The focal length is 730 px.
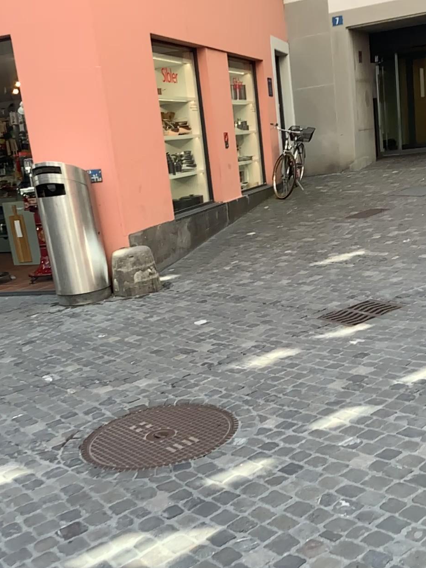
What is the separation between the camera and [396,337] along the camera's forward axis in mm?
4399

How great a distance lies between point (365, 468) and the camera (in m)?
2.82

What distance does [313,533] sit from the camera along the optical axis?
243cm

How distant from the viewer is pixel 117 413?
152 inches

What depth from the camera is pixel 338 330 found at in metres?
4.74

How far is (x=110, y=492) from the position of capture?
9.77 ft

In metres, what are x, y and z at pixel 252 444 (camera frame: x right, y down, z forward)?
(0.17, 0.71, 3.22)

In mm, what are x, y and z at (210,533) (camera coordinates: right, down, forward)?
(-9, 882, 2543)

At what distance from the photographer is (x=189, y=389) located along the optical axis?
13.4 feet

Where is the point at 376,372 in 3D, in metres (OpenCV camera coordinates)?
(0.87, 0.47, 3.88)

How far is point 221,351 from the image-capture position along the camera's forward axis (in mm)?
4716

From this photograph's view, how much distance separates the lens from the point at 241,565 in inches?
91.5
